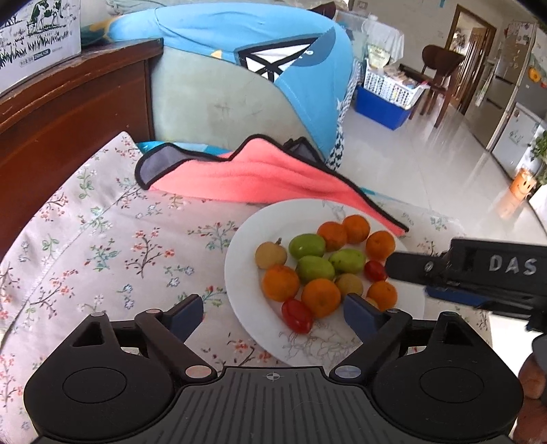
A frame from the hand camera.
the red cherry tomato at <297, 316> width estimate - 31 mm
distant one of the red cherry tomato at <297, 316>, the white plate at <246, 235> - the white plate
